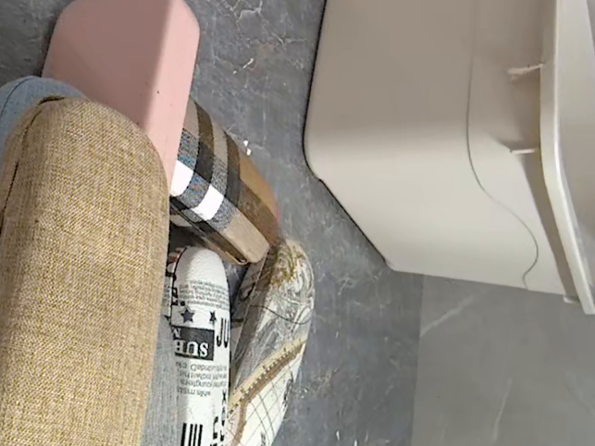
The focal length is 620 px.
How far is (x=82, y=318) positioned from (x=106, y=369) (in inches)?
0.66

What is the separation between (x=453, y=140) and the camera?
50.9 centimetres

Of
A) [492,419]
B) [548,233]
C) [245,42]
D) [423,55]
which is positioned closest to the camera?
[245,42]

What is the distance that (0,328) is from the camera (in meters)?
0.16

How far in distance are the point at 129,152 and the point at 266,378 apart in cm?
25.7

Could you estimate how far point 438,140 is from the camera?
0.52 metres

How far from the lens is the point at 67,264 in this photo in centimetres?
17.4

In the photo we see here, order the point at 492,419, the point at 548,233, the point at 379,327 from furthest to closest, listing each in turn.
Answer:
the point at 492,419 → the point at 379,327 → the point at 548,233

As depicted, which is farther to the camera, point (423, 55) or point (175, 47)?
point (423, 55)

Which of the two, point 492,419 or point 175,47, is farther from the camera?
point 492,419

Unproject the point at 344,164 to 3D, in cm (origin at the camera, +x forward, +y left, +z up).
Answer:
(56.1, -3.1, 4.6)

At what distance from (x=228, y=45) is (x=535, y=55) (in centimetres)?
20.0

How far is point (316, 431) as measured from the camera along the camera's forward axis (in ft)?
1.93

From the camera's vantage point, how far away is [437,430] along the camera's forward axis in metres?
0.90

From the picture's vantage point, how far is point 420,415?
908 mm

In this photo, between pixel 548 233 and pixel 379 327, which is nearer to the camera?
pixel 548 233

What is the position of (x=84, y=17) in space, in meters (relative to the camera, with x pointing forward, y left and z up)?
(0.284, 0.100, 0.094)

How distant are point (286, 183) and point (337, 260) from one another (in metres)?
0.12

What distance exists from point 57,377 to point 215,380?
0.20 metres

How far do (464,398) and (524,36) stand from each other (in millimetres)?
508

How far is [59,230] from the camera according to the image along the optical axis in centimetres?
17.4

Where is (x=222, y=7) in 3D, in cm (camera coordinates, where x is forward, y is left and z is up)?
(45.1, 5.4, 14.4)

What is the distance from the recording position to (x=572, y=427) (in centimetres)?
85.4
